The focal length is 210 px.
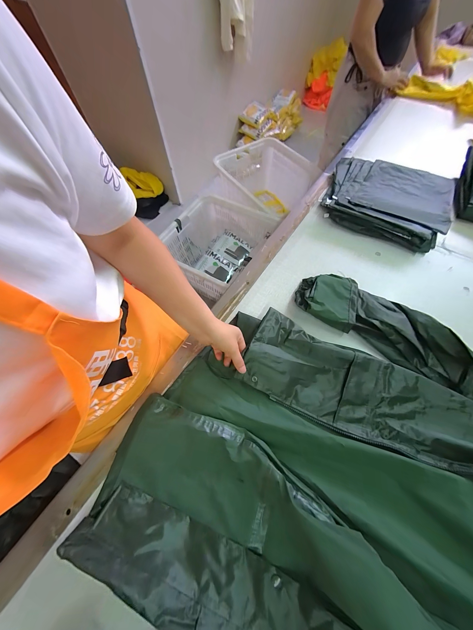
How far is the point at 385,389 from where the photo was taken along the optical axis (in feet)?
1.33

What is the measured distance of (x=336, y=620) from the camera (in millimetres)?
269

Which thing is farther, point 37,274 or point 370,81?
point 370,81

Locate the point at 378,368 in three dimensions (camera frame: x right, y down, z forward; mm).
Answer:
(272, 102, 410)

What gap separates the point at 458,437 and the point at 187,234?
143.1 centimetres

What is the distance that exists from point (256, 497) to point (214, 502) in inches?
2.67

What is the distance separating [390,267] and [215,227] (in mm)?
1144

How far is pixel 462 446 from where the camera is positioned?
1.181 feet

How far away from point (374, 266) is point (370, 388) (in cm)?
34.0

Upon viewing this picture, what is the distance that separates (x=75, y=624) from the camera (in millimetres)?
294

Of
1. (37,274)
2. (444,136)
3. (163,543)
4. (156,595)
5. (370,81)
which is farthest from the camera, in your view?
(370,81)

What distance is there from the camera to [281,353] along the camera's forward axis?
0.43 metres

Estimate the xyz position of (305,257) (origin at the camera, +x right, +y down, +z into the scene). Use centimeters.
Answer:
(19.2, -16.0, 59.6)

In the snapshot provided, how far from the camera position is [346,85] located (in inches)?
43.86

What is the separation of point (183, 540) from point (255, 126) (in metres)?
2.54

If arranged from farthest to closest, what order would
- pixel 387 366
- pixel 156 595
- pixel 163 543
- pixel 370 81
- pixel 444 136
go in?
pixel 370 81
pixel 444 136
pixel 387 366
pixel 163 543
pixel 156 595

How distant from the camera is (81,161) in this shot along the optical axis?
0.19 metres

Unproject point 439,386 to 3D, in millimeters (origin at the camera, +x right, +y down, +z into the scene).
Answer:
(370, 131, 391)

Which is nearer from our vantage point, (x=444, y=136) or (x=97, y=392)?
(x=97, y=392)

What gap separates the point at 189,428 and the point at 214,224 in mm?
1342

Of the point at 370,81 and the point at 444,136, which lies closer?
the point at 444,136

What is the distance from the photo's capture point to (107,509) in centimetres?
33.3

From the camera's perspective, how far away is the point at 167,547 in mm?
317
